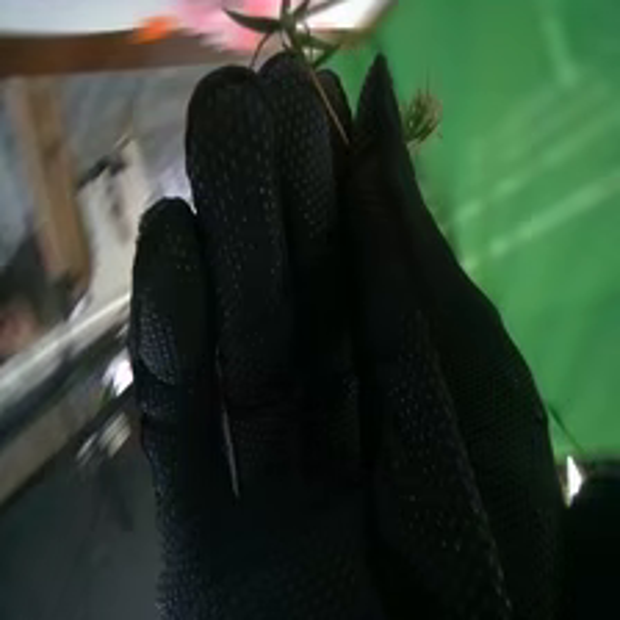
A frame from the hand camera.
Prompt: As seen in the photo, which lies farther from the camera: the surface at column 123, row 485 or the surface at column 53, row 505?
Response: The surface at column 123, row 485.

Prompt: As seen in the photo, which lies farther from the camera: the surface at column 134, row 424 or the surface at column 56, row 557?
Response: The surface at column 134, row 424.

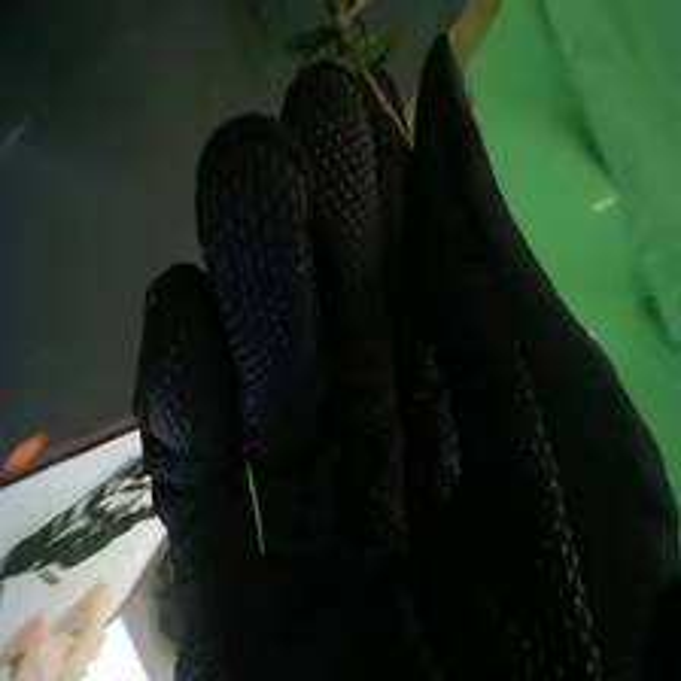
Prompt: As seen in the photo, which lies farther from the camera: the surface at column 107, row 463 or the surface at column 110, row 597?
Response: The surface at column 110, row 597.

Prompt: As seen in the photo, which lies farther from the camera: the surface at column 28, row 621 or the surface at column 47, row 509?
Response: The surface at column 28, row 621.

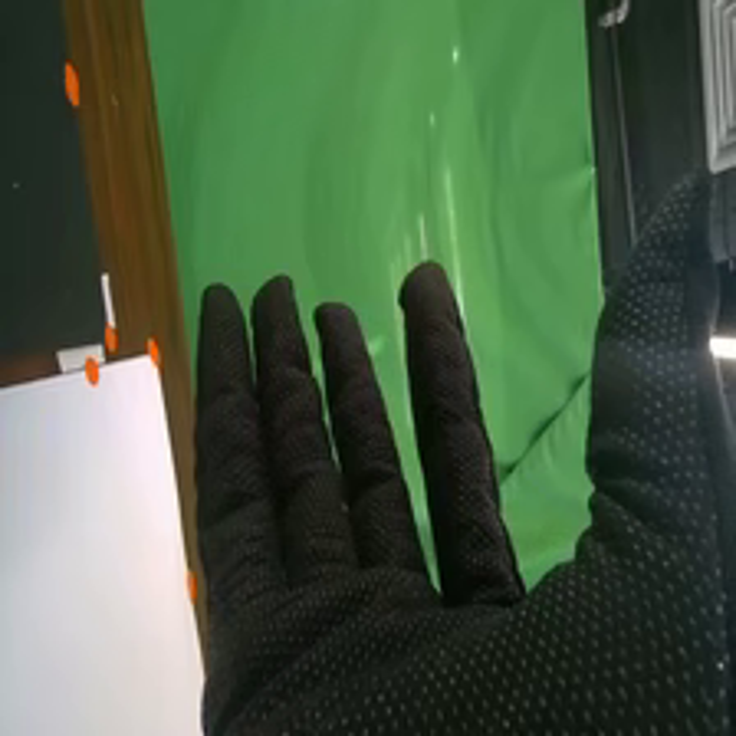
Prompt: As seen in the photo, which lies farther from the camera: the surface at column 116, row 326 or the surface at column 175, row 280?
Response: The surface at column 175, row 280.

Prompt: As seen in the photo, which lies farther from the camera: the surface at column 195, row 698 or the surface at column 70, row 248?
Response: The surface at column 195, row 698.

